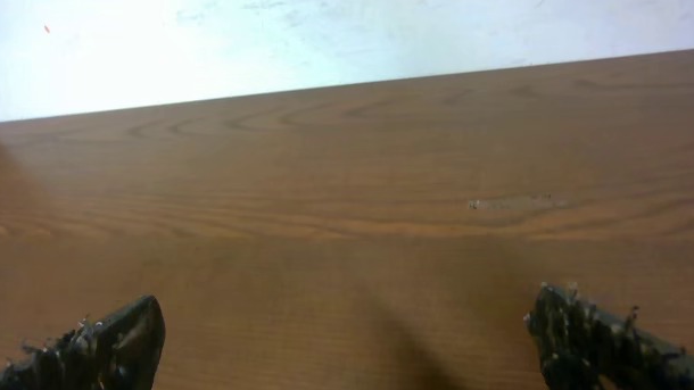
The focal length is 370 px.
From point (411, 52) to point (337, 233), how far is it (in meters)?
0.355

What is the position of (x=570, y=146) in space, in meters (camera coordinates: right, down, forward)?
(0.233, -0.051, 0.388)

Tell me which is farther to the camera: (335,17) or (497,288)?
(335,17)

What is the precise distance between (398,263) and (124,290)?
10.07 inches

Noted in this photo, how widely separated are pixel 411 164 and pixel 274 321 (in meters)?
0.224

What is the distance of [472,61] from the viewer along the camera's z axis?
562 mm

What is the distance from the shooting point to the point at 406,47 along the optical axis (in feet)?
1.858

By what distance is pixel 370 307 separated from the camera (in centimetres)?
28.1

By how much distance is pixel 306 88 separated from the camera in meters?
0.639

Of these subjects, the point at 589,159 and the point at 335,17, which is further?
the point at 335,17

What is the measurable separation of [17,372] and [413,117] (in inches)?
18.69

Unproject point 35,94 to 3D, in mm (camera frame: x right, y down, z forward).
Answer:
(-663, -213, 762)

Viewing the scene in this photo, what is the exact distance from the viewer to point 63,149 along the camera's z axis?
63.3 cm

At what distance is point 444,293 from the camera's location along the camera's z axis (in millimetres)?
279

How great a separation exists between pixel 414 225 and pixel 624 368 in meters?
0.274

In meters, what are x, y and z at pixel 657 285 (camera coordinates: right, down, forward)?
(0.211, 0.062, 0.255)

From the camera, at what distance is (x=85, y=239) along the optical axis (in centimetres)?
41.3

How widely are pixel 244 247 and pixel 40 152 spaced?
1.779ft

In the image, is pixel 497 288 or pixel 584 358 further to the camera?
pixel 497 288

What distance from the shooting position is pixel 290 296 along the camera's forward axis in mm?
302

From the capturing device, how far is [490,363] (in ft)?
0.768

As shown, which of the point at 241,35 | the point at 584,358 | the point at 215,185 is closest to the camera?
the point at 584,358

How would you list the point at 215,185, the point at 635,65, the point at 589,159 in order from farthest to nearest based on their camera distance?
the point at 635,65, the point at 215,185, the point at 589,159
